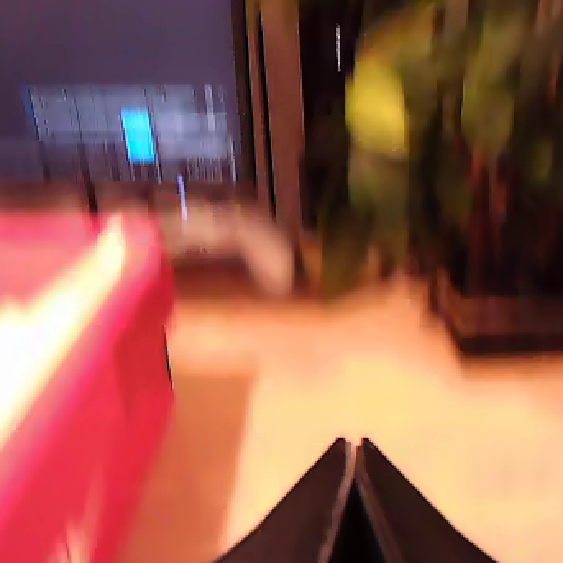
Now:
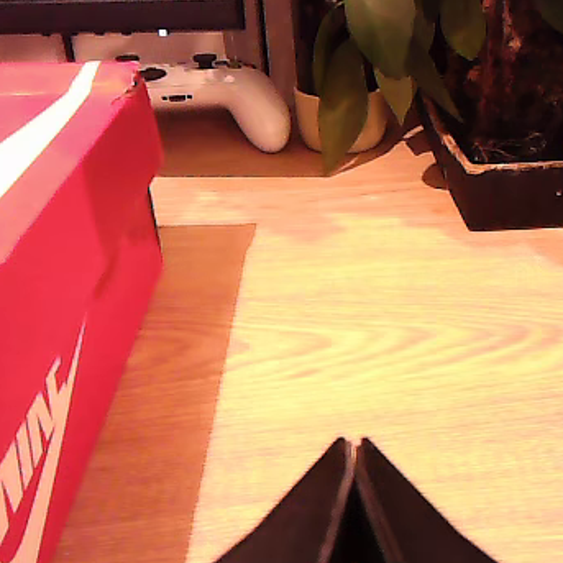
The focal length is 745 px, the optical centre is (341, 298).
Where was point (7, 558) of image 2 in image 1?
out of view
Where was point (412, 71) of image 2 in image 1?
[407, 234]
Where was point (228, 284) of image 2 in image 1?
[235, 428]
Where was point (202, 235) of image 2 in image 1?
[211, 376]
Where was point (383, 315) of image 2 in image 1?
hidden
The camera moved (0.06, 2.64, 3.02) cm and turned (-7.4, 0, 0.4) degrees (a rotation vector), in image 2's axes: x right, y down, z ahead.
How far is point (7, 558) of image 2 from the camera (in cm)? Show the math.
Same point in image 1: out of view, so can't triangulate
Depth by eye ≈ 21.7 cm
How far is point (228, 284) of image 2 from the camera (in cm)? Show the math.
Same point in image 1: (235, 428)
Lens distortion: small
Without the rotation = (235, 428) rotated by (7.4, 0, -0.4) degrees = (237, 331)
Disparity in y = 331 − 284 = 47 px
Pixels from centre = 331 − 298 = 33 px
Depth = (focal length × move down − pixels from centre × move ahead) / disparity = (745 × 2.64 − 33 × 3.02) / 47 = (1966.8 − 99.66) / 47 = 1867.14 / 47 = 39.7 cm
